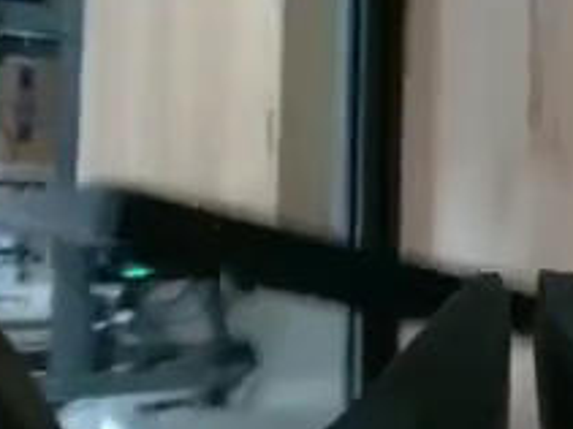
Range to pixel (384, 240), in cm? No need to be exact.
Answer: 42 cm from the camera.
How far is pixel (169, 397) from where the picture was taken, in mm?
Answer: 3184 mm.
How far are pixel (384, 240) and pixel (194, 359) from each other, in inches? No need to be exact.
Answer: Around 114 in, point to point.
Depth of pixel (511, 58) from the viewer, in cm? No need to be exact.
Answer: Roughly 34 cm.
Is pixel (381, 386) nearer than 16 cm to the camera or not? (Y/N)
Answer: Y
